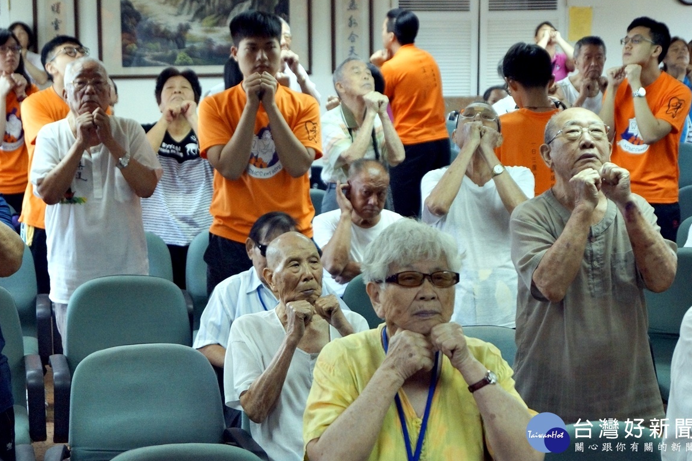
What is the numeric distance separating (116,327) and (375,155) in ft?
4.86

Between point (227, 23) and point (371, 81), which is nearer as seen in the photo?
point (371, 81)

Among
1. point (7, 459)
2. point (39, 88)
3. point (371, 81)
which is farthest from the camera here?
point (39, 88)

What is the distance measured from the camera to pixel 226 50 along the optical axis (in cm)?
779

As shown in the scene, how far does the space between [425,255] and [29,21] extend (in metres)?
6.71

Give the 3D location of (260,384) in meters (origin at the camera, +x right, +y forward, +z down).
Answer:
(-0.22, 2.25, 0.39)

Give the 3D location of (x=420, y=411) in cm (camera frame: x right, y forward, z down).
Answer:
(14, 168, 35)

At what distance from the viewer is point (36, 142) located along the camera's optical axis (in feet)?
10.7

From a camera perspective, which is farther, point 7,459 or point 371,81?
point 371,81

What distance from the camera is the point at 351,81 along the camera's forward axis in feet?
13.2

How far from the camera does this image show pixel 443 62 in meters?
8.14

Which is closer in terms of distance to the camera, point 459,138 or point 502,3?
point 459,138

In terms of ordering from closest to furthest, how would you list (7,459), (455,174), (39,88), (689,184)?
(7,459)
(455,174)
(689,184)
(39,88)

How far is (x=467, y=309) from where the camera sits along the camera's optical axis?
282 centimetres

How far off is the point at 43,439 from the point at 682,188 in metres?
3.64

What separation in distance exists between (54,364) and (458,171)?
1494 millimetres

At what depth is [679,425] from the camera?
1697 millimetres

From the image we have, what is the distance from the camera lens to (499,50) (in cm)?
813

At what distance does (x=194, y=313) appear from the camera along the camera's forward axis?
3.86 metres

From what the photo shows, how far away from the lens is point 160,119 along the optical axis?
13.5 feet

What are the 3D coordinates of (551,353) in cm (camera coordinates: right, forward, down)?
(50, 215, 30)

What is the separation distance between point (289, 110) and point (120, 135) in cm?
62

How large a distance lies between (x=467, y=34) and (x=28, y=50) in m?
3.87
